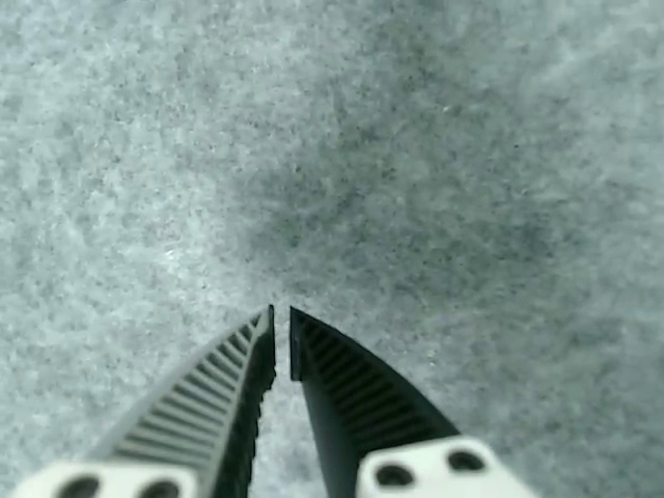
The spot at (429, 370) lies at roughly 135 millimeters from the camera.
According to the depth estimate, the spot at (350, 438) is 80 millimeters from the camera.
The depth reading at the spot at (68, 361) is 147 millimeters.
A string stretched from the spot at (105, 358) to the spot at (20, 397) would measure 34 millimeters.
